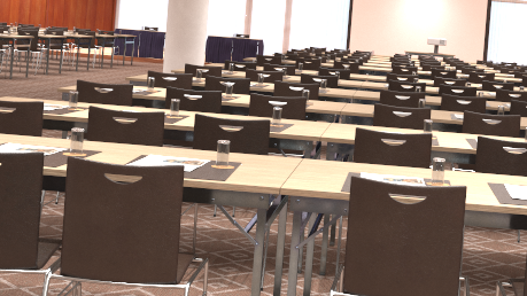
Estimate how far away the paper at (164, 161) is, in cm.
447.6
